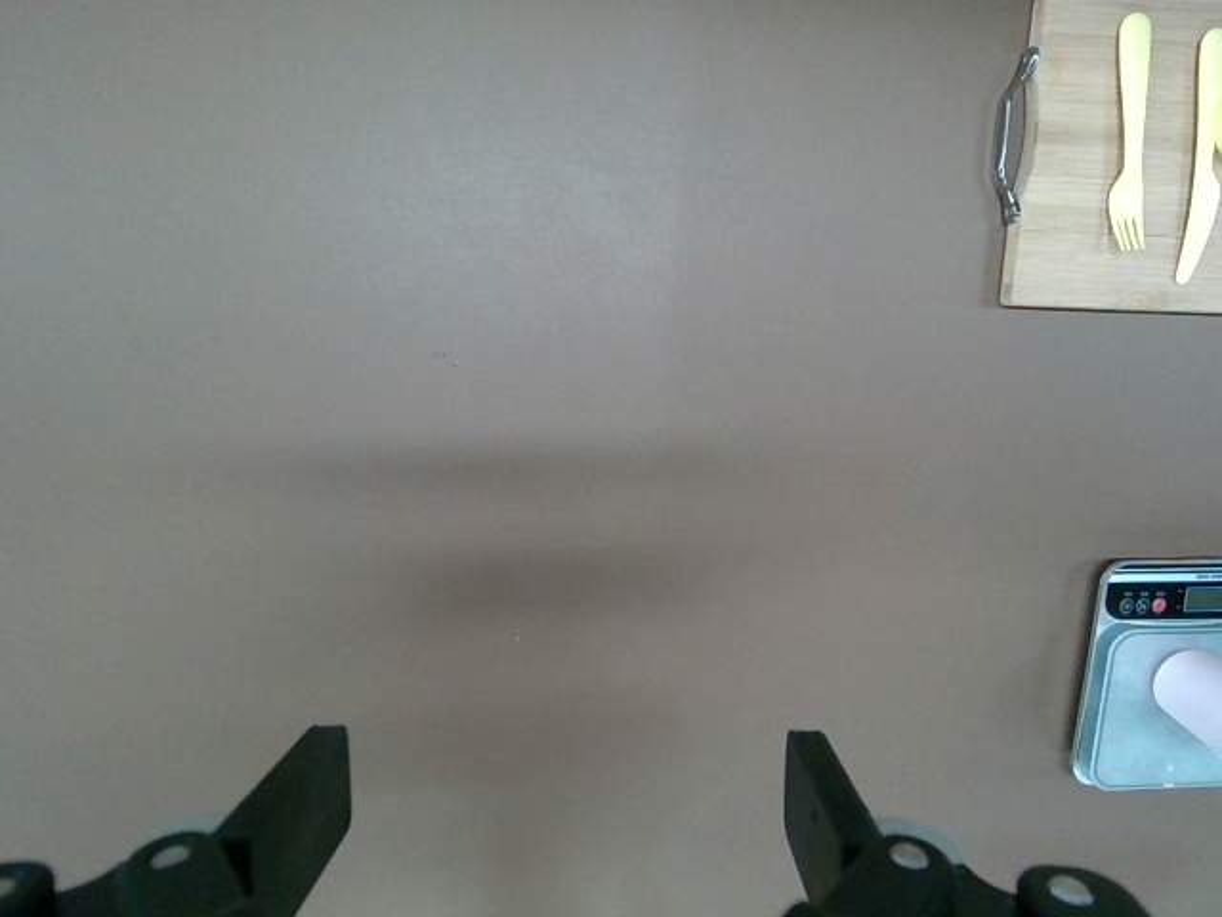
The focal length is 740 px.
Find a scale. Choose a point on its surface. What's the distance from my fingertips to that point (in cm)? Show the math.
Where the fingertips would meet: pixel (570, 746), depth ≈ 16.4 cm
Scale: pixel (1148, 734), depth ≈ 61.0 cm
Ahead = object depth − fingertip depth = 61.0 − 16.4 = 44.6 cm
Right of the fingertips ≈ 45.3 cm
Down from the fingertips ≈ 16.1 cm
Distance = √(ahead² + right² + down²) = √(44.6² + 45.3² + 16.1²) = 65.6 cm
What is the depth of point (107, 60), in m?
0.468
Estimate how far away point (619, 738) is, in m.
0.598
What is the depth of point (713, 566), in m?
0.577
